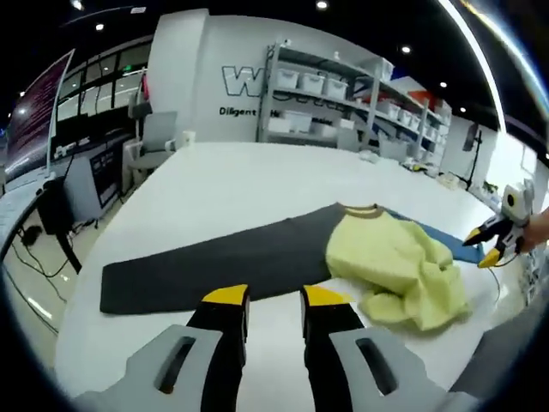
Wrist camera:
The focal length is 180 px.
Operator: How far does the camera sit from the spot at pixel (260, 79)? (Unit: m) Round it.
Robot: 2.2 m.
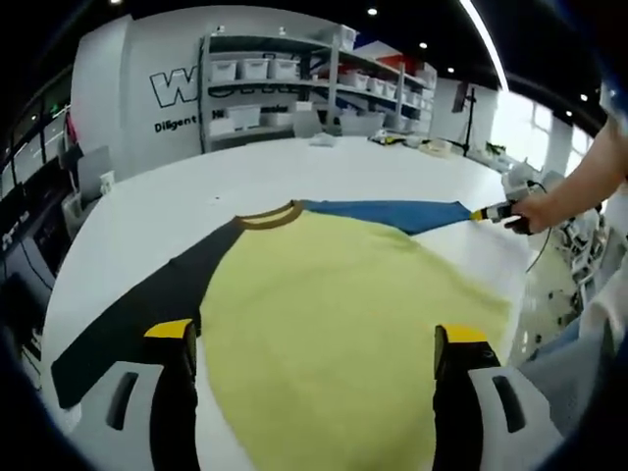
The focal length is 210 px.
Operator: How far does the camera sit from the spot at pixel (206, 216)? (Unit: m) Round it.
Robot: 0.4 m.
